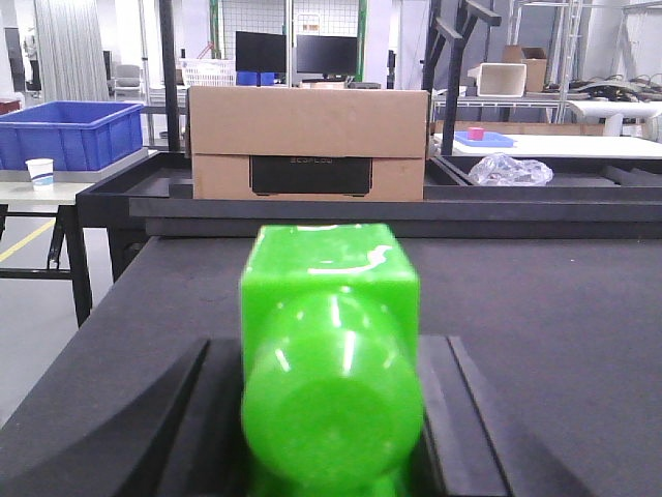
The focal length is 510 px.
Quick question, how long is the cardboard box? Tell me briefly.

440 millimetres, roughly.

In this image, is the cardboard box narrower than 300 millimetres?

Yep

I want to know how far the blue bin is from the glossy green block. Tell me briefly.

Just about 1496 millimetres.

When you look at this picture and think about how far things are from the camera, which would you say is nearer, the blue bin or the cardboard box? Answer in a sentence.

The nearer one is the cardboard box.

